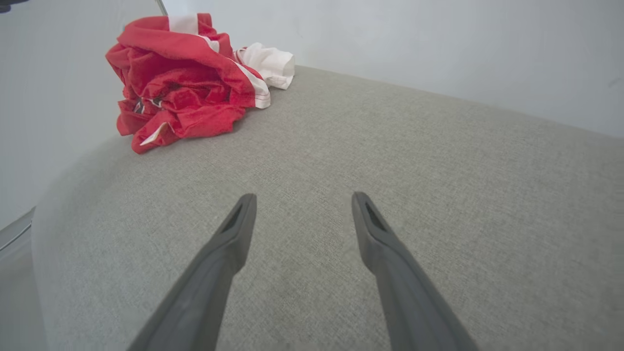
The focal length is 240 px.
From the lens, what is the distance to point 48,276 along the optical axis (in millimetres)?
216

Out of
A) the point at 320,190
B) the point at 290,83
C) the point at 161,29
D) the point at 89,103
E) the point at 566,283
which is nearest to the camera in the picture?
the point at 566,283

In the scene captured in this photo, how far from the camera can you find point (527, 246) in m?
0.142

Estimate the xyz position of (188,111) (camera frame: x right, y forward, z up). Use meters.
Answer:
(-0.150, 0.285, 0.098)

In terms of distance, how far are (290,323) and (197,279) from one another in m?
0.092

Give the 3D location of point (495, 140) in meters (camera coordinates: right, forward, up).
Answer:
(0.168, 0.213, 0.047)

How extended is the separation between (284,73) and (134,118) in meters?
0.226

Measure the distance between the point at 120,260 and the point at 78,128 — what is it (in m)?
0.842

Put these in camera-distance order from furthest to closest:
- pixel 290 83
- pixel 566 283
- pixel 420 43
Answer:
pixel 420 43 → pixel 290 83 → pixel 566 283

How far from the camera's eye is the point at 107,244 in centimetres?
21.7

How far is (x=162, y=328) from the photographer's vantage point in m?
0.055

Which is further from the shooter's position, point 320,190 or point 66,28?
point 66,28

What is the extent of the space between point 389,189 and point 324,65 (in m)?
0.510

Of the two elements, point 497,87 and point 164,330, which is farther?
point 497,87

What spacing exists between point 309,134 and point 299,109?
62 millimetres

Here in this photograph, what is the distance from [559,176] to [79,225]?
1.494ft

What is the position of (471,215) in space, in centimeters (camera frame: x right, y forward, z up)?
(11.0, 16.2, -1.6)

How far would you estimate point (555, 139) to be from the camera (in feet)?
0.674

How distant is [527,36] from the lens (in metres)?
0.319

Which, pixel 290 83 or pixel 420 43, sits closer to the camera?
pixel 290 83

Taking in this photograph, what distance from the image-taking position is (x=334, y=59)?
21.95 inches

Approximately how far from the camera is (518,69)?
347mm

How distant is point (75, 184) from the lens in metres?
0.306
